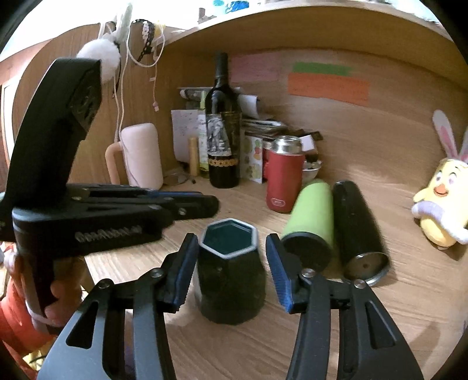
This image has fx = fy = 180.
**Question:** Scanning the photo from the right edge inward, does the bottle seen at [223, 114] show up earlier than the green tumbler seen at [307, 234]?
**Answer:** no

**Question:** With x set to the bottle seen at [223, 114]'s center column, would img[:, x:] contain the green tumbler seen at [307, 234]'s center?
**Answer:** yes

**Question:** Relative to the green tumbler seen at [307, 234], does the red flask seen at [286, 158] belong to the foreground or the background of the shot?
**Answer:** the background

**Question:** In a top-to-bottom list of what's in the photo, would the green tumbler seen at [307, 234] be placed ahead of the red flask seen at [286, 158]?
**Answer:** no

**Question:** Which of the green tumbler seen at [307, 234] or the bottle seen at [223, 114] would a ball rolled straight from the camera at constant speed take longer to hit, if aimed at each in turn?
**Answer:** the bottle

